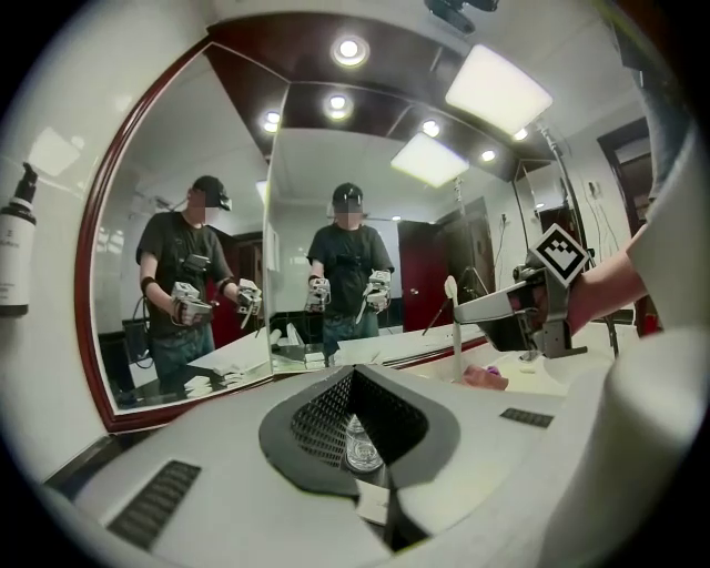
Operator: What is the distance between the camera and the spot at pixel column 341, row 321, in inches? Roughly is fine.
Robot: About 42 inches
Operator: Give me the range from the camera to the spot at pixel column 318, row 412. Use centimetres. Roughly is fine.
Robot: About 7 centimetres
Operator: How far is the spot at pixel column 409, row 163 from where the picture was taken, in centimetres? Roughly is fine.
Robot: About 86 centimetres
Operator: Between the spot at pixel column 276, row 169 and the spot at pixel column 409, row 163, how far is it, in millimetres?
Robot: About 1132 millimetres
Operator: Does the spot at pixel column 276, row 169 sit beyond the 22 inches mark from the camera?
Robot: Yes
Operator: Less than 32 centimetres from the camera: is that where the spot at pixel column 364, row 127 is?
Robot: No
